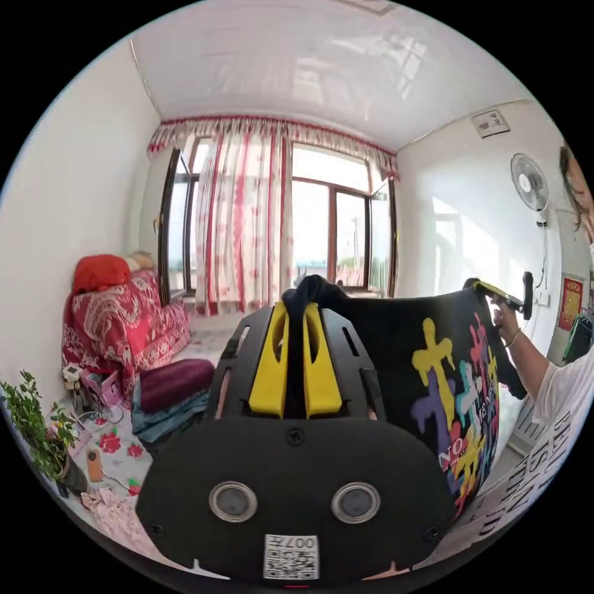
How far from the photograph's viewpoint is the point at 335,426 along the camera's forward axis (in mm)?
49

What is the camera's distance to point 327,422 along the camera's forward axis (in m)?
0.050

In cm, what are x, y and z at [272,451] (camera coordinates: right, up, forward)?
(-0.8, -4.6, 4.2)

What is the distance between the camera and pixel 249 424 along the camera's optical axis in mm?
49

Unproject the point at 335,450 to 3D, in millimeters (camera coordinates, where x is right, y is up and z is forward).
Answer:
(11, -47, 42)

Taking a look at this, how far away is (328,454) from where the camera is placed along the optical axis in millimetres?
41

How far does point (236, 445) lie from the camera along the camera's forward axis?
0.138 ft

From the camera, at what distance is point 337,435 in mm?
46

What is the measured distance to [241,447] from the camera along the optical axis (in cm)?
4.2

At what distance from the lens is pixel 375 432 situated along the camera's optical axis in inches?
1.81

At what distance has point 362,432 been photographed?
0.047 meters
